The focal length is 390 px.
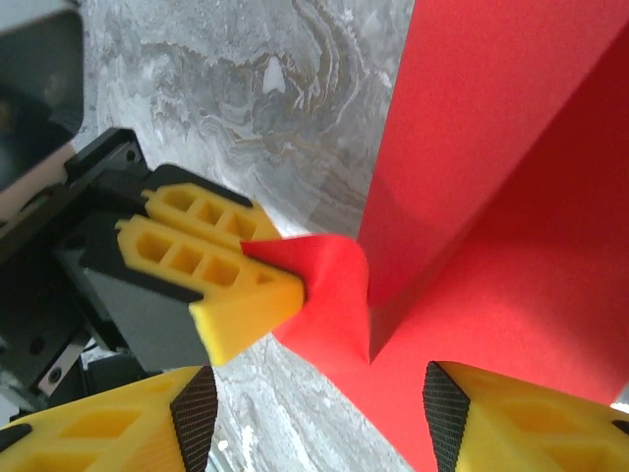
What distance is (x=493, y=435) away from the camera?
0.197ft

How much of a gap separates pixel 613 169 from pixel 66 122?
0.507ft

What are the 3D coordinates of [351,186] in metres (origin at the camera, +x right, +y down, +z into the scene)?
(0.015, -0.021, 0.159)

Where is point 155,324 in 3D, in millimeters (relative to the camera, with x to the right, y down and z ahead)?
(-52, 29, 125)

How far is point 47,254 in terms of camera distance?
0.397 ft

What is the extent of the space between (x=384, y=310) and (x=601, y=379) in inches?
2.84

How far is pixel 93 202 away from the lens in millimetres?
135

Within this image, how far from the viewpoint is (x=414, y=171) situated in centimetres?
13.2

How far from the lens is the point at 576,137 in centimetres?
9.3

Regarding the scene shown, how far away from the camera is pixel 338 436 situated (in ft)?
0.611

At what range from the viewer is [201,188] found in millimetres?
144

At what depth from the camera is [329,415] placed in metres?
0.190

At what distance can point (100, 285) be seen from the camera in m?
0.115

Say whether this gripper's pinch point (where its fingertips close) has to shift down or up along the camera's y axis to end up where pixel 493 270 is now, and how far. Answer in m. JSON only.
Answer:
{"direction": "up", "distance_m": 0.025}

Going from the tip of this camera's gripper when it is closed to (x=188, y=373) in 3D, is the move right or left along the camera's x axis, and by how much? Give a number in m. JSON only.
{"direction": "left", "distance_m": 0.029}

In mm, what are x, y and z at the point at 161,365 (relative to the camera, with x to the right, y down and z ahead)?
(-58, 49, 144)

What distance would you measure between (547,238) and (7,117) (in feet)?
0.473

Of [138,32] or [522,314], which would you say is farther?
[138,32]

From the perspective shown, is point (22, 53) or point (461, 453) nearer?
point (461, 453)

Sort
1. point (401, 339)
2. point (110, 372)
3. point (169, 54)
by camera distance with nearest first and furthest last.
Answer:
point (401, 339)
point (169, 54)
point (110, 372)

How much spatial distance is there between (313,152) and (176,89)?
0.190 metres

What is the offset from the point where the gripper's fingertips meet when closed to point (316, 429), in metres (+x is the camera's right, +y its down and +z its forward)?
(0.000, 0.066, 0.108)

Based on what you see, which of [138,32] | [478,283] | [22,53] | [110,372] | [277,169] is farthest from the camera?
[110,372]

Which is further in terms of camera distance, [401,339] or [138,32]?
[138,32]

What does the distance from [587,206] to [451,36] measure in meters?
0.063

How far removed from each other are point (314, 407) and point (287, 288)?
0.099 metres

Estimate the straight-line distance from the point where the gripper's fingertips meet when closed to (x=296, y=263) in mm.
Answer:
49
